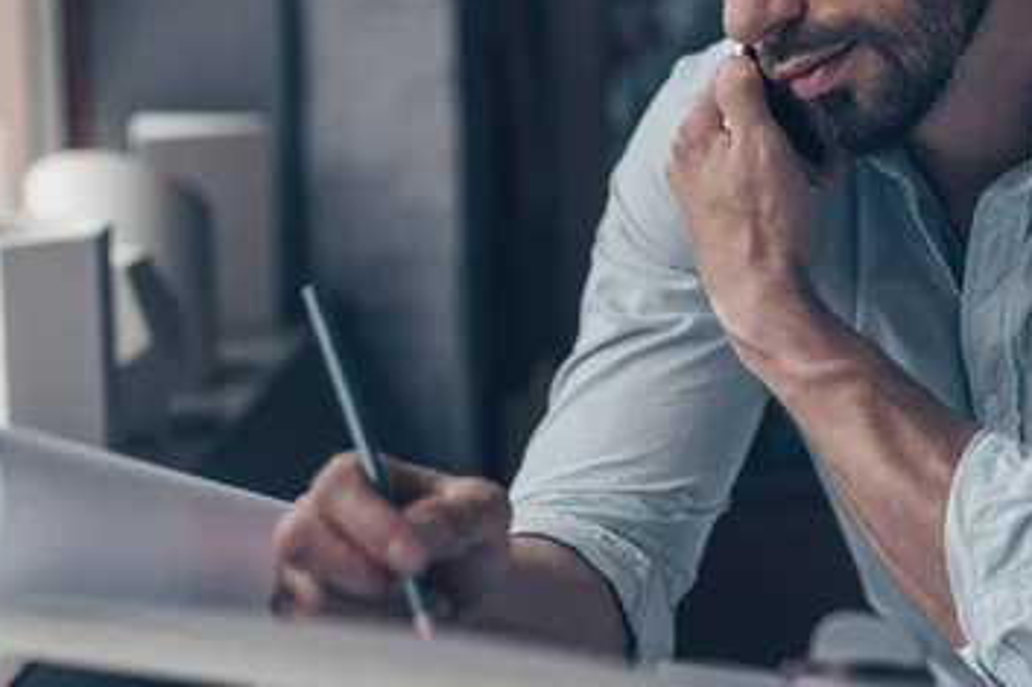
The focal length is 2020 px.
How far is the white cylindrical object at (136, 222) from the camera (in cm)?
191.5
